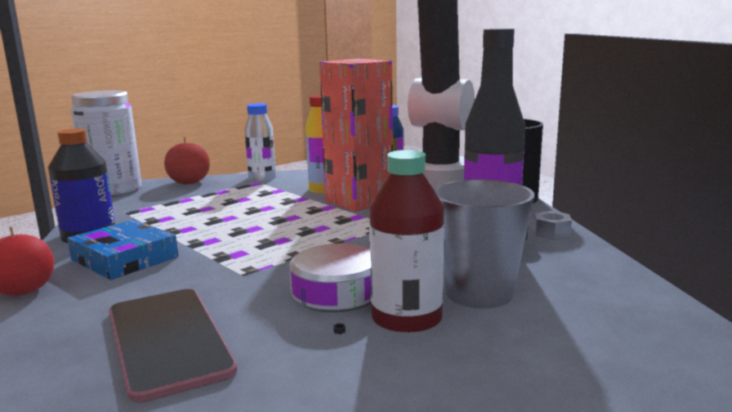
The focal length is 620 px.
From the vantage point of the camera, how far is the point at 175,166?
930mm

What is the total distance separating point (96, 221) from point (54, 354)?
0.873 feet

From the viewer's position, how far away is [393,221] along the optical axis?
18.91 inches

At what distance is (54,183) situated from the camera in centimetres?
70.5

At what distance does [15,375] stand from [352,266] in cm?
27.3

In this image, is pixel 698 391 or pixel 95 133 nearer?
pixel 698 391

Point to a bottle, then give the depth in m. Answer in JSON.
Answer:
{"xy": [407, 248], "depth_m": 0.484}

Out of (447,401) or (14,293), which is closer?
(447,401)

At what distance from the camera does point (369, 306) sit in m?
0.552

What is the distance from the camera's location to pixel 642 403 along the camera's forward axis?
16.13 inches

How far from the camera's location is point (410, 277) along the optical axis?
1.613 ft

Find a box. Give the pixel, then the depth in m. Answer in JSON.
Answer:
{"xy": [122, 248], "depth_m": 0.629}

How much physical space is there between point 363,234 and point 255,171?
304 mm

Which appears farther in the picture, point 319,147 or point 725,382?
point 319,147

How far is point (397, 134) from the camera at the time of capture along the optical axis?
3.079 ft

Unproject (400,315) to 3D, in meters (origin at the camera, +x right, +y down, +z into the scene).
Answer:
(0.028, 0.089, 0.503)

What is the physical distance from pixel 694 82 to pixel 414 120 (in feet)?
1.179

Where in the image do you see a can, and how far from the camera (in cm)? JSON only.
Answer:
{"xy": [332, 277], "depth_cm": 53.2}

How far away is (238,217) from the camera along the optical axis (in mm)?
799

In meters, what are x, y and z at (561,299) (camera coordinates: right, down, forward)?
(0.176, 0.084, 0.557)

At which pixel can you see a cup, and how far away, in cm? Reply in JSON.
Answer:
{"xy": [483, 239], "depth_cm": 51.5}
